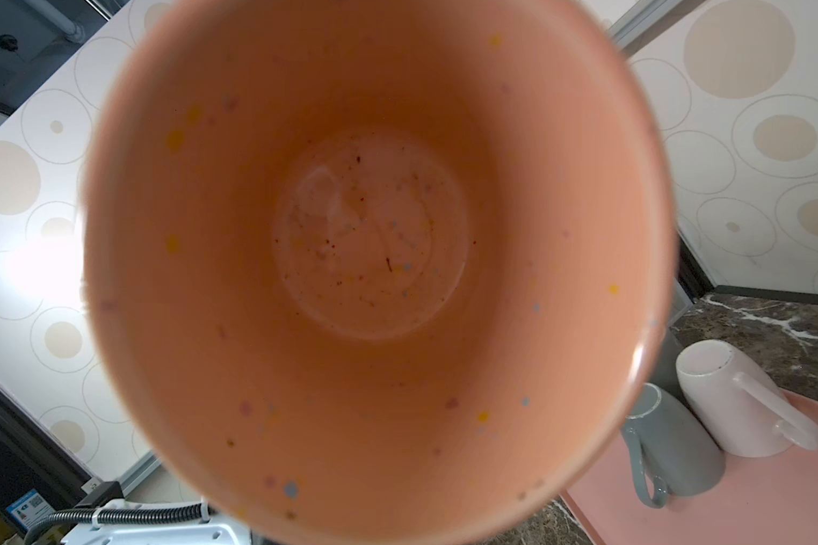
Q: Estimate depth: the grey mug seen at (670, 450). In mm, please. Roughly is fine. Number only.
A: 395
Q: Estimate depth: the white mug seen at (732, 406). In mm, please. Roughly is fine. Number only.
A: 375
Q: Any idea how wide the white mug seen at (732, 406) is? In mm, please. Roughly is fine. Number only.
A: 81
